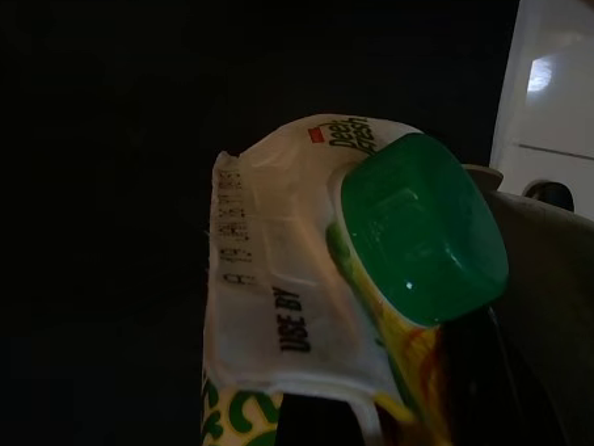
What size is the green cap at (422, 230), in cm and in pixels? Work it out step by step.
Actual size ≈ 2.6 cm
Edges: (379, 151), (466, 311)
Apparent size = √((466 - 379)² + (311 - 151)²) = 182 px
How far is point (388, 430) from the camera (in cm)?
6.7
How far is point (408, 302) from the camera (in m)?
0.072
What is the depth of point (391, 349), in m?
0.071
